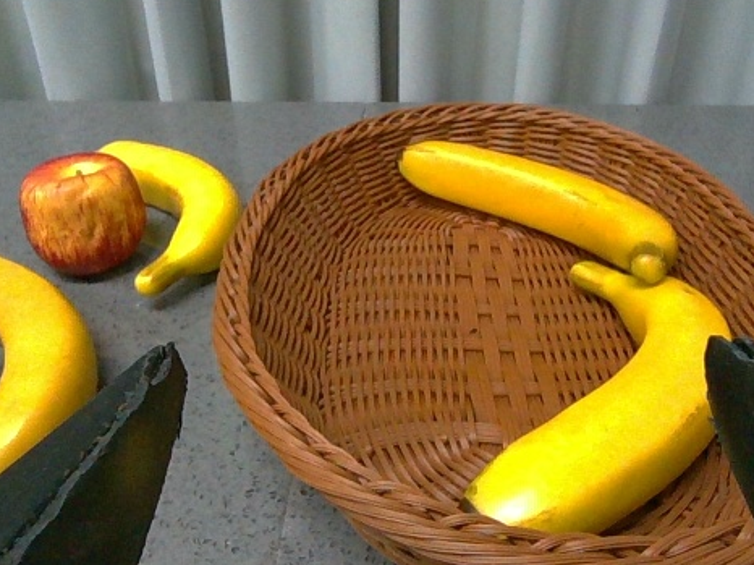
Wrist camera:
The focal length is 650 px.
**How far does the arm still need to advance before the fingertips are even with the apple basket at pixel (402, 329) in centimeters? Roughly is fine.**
18 centimetres

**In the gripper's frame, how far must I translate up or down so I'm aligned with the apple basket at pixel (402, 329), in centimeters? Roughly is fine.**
15 centimetres down

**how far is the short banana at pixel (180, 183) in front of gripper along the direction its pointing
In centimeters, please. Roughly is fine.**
30 centimetres

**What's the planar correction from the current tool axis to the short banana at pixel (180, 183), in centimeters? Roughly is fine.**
14 centimetres to the left; 12 centimetres down

